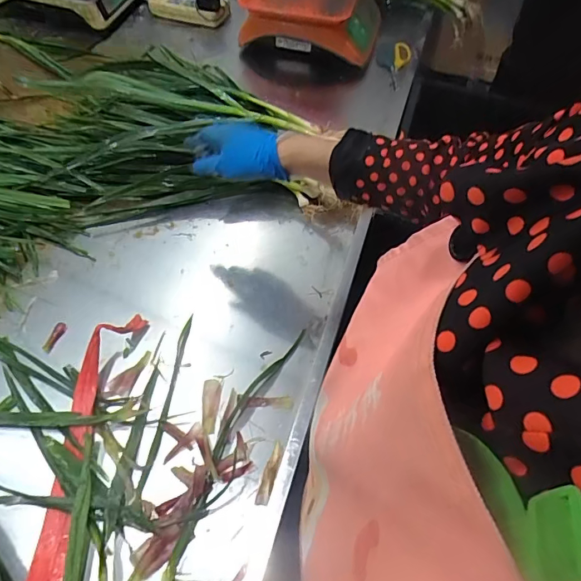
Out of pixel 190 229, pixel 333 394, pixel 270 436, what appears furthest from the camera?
pixel 190 229

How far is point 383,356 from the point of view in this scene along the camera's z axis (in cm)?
32.6

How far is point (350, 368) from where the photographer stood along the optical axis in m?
0.367

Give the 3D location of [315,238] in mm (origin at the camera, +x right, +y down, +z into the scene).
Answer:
(42, -89, 760)

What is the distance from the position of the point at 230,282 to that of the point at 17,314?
0.315 m

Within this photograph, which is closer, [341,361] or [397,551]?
[397,551]

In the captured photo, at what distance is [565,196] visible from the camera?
186 mm

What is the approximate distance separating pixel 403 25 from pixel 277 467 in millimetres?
1114

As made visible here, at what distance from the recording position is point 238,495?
1.765 feet

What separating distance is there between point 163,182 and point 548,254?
26.88 inches

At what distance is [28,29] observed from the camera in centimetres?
99.4

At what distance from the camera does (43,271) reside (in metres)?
0.690

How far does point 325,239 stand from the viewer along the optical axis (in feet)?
2.478

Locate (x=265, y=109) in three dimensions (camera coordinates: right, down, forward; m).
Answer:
(-0.043, -0.316, 0.775)

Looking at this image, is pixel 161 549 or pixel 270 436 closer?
pixel 161 549

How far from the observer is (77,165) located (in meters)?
0.723

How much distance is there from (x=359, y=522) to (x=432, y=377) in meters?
0.127

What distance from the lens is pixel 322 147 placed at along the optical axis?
526 millimetres

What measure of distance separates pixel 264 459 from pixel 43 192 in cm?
55.6

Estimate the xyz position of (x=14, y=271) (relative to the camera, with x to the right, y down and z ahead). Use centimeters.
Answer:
(-42.1, -2.9, 68.1)

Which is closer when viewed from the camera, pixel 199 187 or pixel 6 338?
pixel 6 338

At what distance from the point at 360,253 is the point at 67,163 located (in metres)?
0.504

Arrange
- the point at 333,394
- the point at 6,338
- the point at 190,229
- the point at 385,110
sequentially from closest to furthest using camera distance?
the point at 333,394 < the point at 6,338 < the point at 190,229 < the point at 385,110
